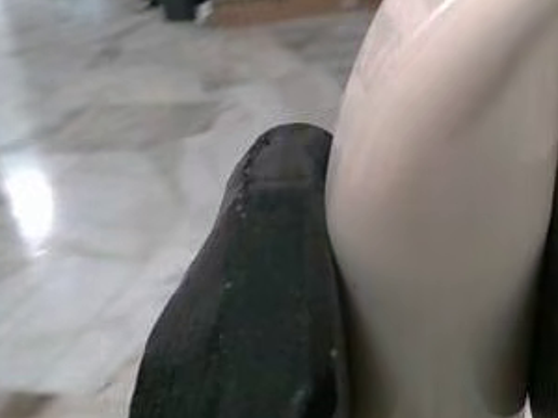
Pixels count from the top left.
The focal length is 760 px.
Q1. Depth estimate for point (525, 229), please.
[a] 0.063 meters [b] 0.111 meters
A1. [a] 0.063 meters

Q2. From this vantage point, how far off is point (445, 417)?
[a] 0.162 meters [b] 0.344 meters [c] 0.077 meters [d] 0.727 meters
A2. [c] 0.077 meters

Q3. Tell me if point (350, 272) is nearer to the camera than 0.1 meters.
[a] Yes [b] No
A3. [a] Yes

Q4. Please estimate how far point (395, 316) lies from point (553, 194).
[a] 0.019 meters [b] 0.038 meters
A4. [a] 0.019 meters

Q5. how far is point (411, 197) from point (350, 272) in real life
A5. 0.011 meters

Q6. What's the z-distance of point (411, 197) from the camera?
[a] 0.061 meters [b] 0.088 meters [c] 0.042 meters
A6. [a] 0.061 meters

Q7. Does point (395, 316) fall at a range of less than 0.031 meters from the camera?
[a] Yes [b] No
A7. [b] No

Q8. Length of the straight line joining point (445, 417) and point (525, 229)?
A8. 0.024 meters

